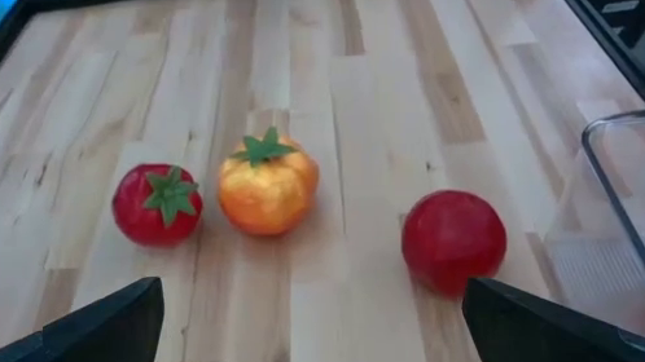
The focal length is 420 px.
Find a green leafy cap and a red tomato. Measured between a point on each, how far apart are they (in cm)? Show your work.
Green leafy cap: pixel (169, 199), depth ≈ 30.8 cm
Red tomato: pixel (453, 226), depth ≈ 25.8 cm
Difference in the image plane ≈ 18.9 cm
Depth difference = 30.8 - 25.8 = 5.0 cm
Straight-line distance = √(difference in the image plane² + depth difference²) = √(18.9² + 5.0²) = 19.6 cm
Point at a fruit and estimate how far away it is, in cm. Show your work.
Position in the image: (268, 173)
Opposite edges: (233, 222), (301, 147)
Span in the image = √((301 - 233)² + (222 - 147)²) = 101 px
True span ≈ 7.6 cm
Depth = focal length × true span / span in the image = 420 × 7.6 / 101 = 31.6 cm
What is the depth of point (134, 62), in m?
0.525
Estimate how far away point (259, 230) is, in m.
0.316
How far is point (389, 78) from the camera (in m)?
0.439
